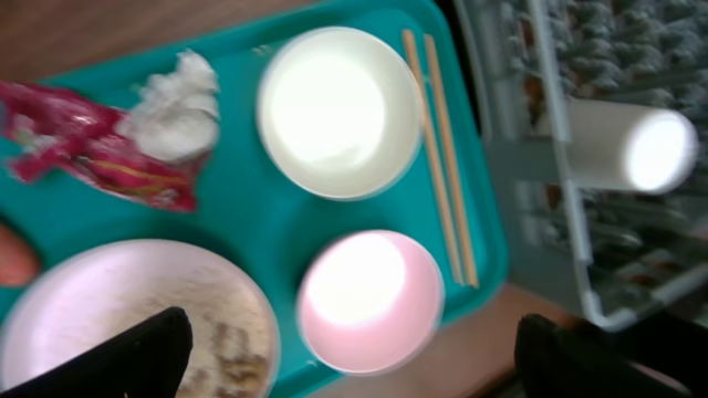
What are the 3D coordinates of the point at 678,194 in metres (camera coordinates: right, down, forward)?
(0.375, -0.008, 0.412)

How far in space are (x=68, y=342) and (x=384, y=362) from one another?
240 millimetres

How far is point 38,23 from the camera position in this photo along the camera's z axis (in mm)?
241

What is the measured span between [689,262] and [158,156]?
462mm

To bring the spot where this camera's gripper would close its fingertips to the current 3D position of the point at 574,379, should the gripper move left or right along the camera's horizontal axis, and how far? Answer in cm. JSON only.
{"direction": "right", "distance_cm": 4.5}

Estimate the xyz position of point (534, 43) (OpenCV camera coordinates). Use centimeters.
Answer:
(12.4, -10.8, 24.6)

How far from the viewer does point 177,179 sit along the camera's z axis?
0.252m

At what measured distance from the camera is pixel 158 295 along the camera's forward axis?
27.6 cm

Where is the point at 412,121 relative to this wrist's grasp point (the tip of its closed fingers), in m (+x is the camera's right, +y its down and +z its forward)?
(0.044, -0.094, 0.177)

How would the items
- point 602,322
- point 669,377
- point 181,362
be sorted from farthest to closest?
1. point 669,377
2. point 602,322
3. point 181,362

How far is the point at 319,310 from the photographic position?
12.44 inches

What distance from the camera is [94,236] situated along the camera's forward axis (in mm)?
264

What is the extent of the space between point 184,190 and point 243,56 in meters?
0.112

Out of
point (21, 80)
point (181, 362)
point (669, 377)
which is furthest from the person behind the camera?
point (669, 377)

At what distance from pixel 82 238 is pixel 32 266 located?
32 millimetres

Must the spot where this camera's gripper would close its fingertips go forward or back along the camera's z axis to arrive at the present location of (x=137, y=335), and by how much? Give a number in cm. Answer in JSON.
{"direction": "back", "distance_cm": 2.1}

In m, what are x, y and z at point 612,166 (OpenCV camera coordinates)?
(0.183, -0.024, 0.254)

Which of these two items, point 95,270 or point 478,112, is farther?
point 478,112

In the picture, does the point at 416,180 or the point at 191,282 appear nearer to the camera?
the point at 191,282

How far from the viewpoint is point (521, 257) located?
1.099ft

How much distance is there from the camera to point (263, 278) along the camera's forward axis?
0.997 ft

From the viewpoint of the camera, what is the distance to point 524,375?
9.1 centimetres

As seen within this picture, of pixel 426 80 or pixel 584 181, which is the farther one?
pixel 426 80

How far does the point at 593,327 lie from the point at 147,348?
454mm

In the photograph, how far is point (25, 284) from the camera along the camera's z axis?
253 millimetres

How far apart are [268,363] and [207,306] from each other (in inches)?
2.78

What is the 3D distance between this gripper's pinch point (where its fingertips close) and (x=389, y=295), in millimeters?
247
